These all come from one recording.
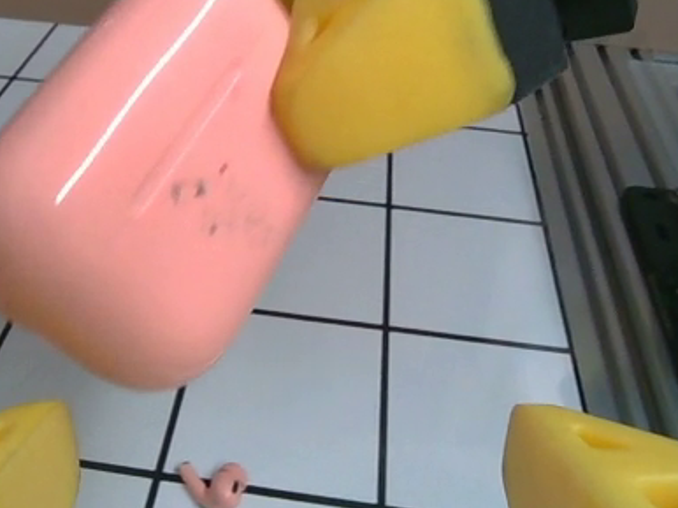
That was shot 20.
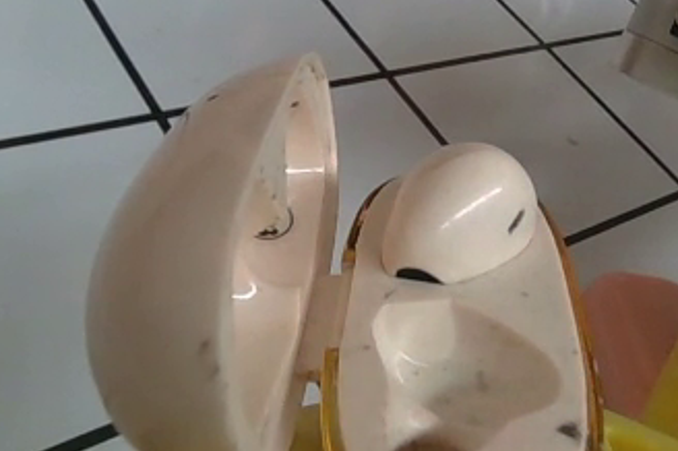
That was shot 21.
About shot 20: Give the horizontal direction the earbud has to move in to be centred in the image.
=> right
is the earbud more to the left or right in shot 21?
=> right
